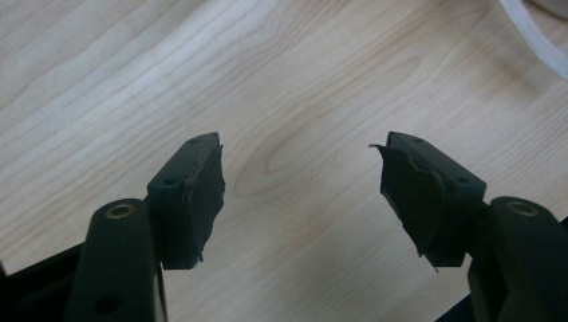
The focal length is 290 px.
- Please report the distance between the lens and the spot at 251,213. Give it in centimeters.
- about 16.1 centimeters
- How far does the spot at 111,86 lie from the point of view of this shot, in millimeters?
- about 155 millimeters
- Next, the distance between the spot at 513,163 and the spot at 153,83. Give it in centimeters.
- about 20.7 centimeters
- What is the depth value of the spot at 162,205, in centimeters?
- about 7.7 centimeters
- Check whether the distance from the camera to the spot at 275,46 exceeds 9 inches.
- no
